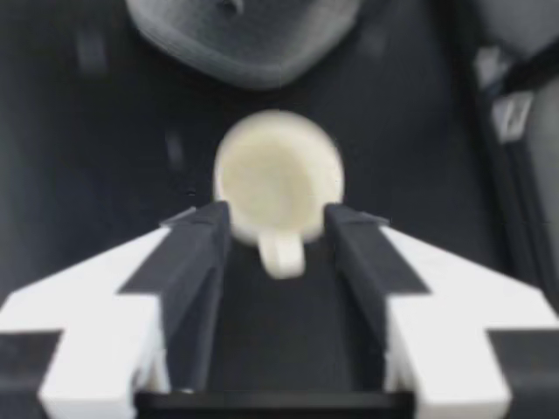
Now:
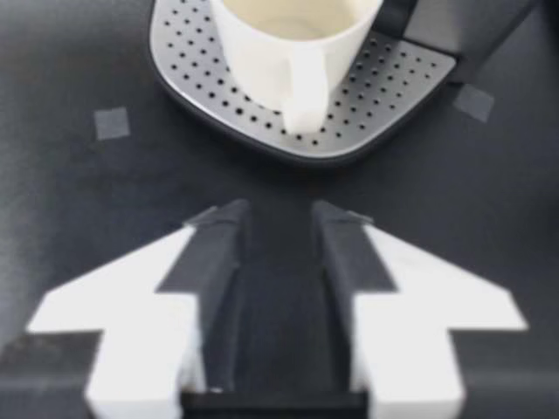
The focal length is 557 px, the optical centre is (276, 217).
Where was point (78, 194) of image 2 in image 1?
[67, 103]
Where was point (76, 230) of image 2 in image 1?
[69, 132]
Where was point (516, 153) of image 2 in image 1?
[401, 76]
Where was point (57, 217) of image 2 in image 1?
[52, 122]
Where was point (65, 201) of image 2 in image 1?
[57, 109]
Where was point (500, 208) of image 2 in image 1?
[389, 117]
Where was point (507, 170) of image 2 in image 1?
[394, 89]
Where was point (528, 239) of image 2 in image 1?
[408, 139]
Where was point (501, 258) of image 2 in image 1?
[390, 153]
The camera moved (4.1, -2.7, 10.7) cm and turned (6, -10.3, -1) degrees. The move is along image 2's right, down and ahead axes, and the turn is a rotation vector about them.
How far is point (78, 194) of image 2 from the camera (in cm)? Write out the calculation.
Same point in image 1: (67, 103)
Lens distortion: small
Corrected for the turn = (67, 103) rotated by (-6, 10.3, 1) degrees = (179, 164)
Shift in x = 179 - 78 = 101 px
Pixels from centre = 179 - 276 = -97 px
Depth = (focal length × move right - pixels from centre × move ahead) / shift = (557 × 4.1 - (-97) × 10.7) / 101 = (2283.7 - (-1037.9)) / 101 = 3321.6 / 101 = 32.9 cm
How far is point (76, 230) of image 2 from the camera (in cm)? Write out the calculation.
Same point in image 1: (69, 132)
Lens distortion: small
Corrected for the turn = (69, 132) rotated by (-6, 10.3, 1) degrees = (179, 191)
Shift in x = 179 - 76 = 103 px
Pixels from centre = 179 - 276 = -97 px
Depth = (focal length × move right - pixels from centre × move ahead) / shift = (557 × 4.1 - (-97) × 10.7) / 103 = (2283.7 - (-1037.9)) / 103 = 3321.6 / 103 = 32.2 cm
